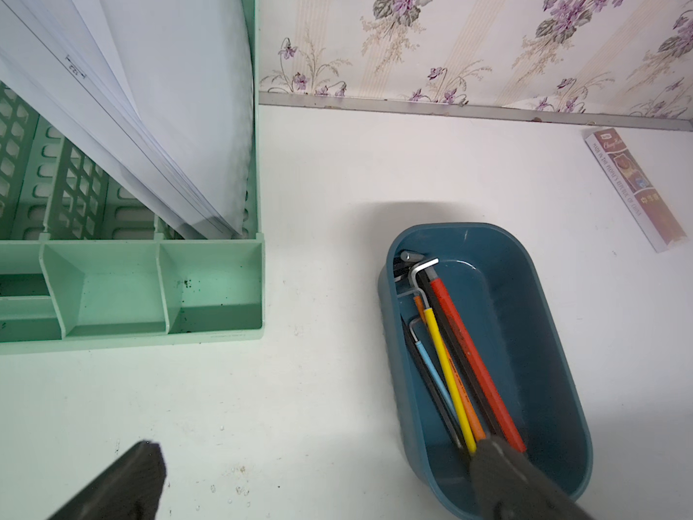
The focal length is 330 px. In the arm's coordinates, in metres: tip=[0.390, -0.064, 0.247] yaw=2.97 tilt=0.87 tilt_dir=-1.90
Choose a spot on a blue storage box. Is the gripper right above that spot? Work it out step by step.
Blue storage box: pixel (487, 272)
Going straight down, the gripper lands at: (275, 425)
Offset right in the picture ≈ 0.246 m
Offset up in the picture ≈ 0.154 m
Picture right, in the arm's axes = (cos(yaw), sin(yaw)) = (cos(2.97), sin(2.97)) = (-0.985, 0.171)
Picture up, in the arm's axes = (-sin(yaw), cos(yaw)) = (-0.171, -0.985)
Move = offset right * picture right + offset up * picture up = 0.246 * (-0.985, 0.171) + 0.154 * (-0.171, -0.985) = (-0.269, -0.110) m
Target = tip + move = (0.390, -0.064) + (-0.269, -0.110) = (0.121, -0.174) m
Distance to move = sqrt((-0.269)^2 + (-0.110)^2) = 0.291 m
Lined up (within 0.02 m)? 0.291 >= 0.02, so no
